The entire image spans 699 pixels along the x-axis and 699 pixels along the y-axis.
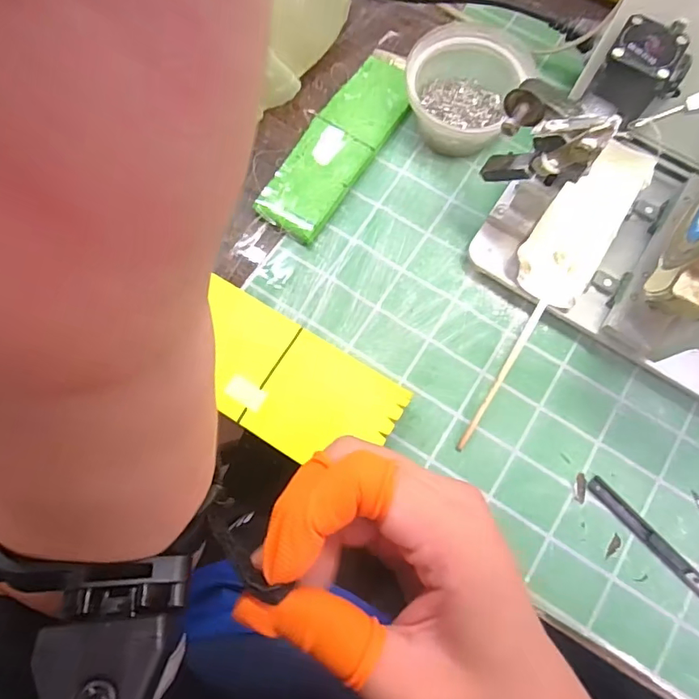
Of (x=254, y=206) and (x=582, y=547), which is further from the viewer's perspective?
(x=254, y=206)

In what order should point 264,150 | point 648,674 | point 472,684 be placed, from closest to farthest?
point 472,684 < point 648,674 < point 264,150

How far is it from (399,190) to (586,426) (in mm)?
238

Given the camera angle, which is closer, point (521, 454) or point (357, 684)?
point (357, 684)

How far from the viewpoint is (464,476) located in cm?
34.9

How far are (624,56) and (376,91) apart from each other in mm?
193

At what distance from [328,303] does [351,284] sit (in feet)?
0.08

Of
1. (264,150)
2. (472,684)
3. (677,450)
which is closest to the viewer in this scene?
(472,684)

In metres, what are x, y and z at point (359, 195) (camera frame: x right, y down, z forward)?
(0.008, -0.129, 0.408)

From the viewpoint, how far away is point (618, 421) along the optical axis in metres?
0.36

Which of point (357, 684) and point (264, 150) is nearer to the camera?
point (357, 684)

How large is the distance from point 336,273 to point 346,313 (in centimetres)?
3.4

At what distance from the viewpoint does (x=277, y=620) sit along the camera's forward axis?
0.17m

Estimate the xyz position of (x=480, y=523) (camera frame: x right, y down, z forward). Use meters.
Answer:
(0.047, 0.062, 0.172)

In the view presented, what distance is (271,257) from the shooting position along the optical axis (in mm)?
396

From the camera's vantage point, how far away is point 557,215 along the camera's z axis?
0.37 m

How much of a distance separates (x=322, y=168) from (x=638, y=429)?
31.7 cm

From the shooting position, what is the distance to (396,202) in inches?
16.06

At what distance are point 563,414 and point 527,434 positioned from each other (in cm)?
3.1

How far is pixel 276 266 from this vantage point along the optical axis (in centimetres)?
39.4

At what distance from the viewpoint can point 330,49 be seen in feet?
1.45

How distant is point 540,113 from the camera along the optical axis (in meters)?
0.28

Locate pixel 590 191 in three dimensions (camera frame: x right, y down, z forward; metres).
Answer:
(0.182, -0.120, 0.369)
